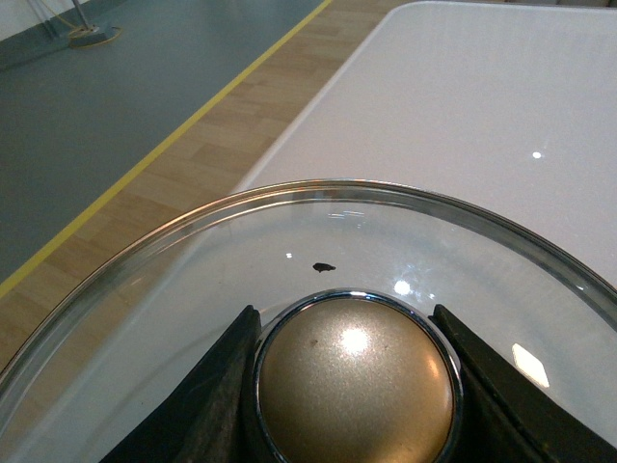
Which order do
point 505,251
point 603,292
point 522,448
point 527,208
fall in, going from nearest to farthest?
point 522,448, point 603,292, point 505,251, point 527,208

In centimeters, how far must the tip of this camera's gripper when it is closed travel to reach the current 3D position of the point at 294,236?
10.0

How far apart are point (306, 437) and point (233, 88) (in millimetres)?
2131

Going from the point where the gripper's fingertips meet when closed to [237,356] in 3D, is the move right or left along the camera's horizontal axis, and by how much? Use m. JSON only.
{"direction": "left", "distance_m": 0.023}

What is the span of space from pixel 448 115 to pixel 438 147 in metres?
0.047

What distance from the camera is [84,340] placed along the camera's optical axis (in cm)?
15.7

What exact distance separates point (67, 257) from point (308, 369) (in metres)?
1.521

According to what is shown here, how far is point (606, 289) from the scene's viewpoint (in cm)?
14.7

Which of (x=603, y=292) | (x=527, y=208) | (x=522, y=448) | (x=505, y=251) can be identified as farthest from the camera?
(x=527, y=208)

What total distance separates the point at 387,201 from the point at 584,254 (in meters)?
0.128

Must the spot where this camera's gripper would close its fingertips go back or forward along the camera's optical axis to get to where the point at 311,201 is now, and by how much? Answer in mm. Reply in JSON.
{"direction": "forward", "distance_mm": 94}

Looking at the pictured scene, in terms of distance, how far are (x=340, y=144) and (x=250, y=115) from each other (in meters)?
1.607

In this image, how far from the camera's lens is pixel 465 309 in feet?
0.569

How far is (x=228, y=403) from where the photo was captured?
0.069 m

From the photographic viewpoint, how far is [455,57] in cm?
39.2

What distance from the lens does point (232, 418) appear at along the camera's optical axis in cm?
7.1

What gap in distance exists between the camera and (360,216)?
195 mm

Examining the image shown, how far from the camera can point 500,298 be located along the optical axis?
170mm

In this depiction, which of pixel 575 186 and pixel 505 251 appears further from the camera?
pixel 575 186

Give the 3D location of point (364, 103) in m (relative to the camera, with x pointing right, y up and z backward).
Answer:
(0.052, 0.122, -0.350)

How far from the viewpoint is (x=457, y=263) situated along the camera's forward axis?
0.593 ft

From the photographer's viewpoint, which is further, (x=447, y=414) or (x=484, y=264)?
(x=484, y=264)

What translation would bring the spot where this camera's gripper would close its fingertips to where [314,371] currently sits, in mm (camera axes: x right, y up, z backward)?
(-7, -5, 26)

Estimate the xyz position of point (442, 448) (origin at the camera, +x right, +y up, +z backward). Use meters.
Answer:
(0.024, -0.037, -0.067)

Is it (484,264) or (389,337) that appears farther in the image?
(484,264)

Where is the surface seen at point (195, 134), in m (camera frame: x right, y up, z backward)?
(-0.514, 0.473, -1.757)

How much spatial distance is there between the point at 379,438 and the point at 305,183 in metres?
0.140
